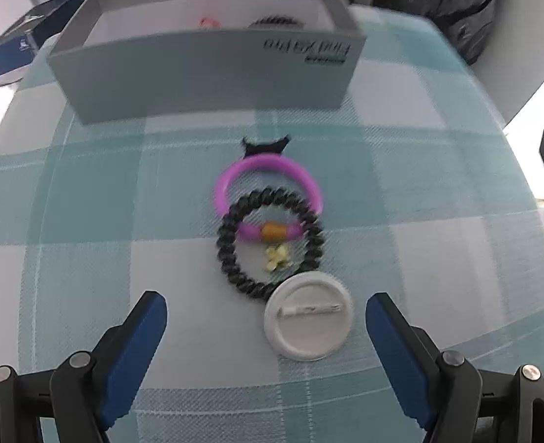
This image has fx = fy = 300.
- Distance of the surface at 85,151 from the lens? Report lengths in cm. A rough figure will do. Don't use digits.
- Seventeen centimetres
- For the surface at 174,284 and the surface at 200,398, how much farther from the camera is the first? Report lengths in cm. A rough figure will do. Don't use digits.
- Two centimetres
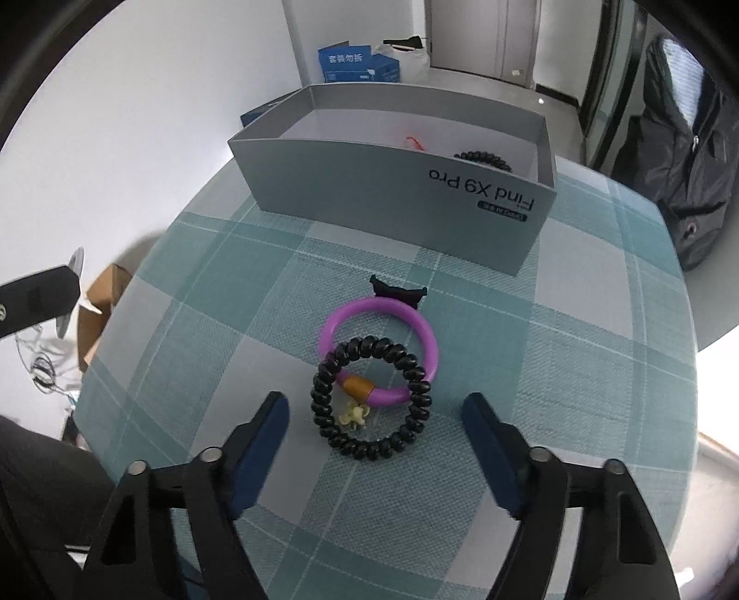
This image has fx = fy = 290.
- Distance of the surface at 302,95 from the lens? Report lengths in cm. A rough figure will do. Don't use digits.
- Seventeen centimetres
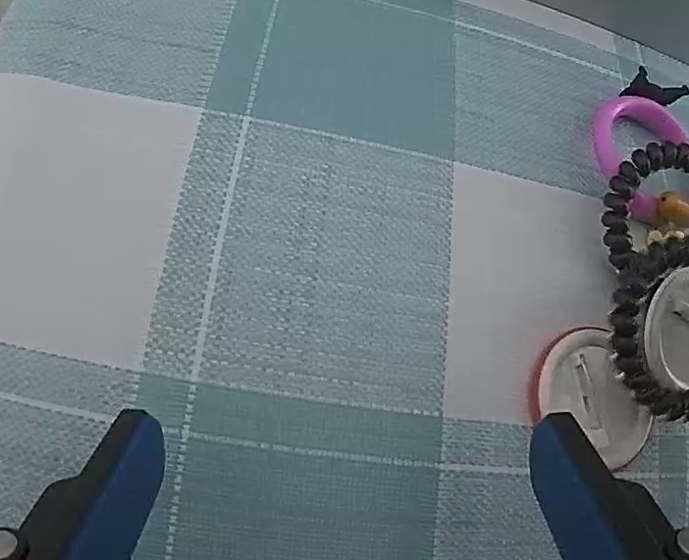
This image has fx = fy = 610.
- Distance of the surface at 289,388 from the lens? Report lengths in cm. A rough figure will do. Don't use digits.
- Fourteen centimetres
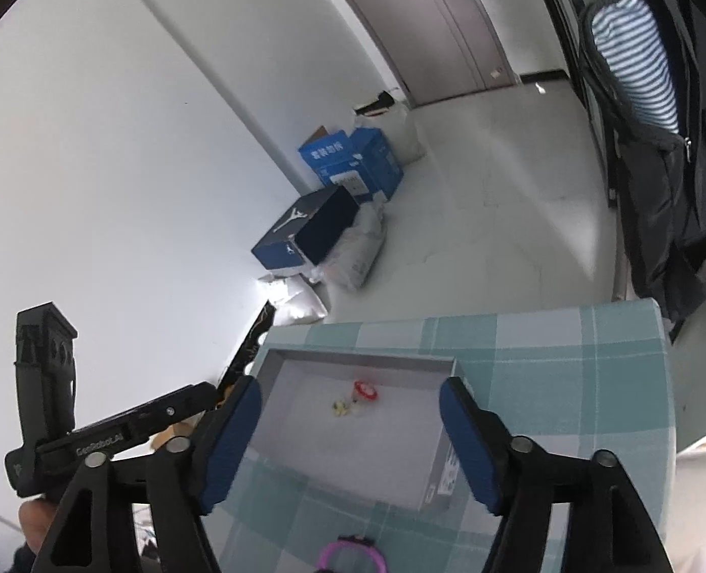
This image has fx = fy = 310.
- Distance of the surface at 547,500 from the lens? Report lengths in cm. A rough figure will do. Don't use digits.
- Five centimetres
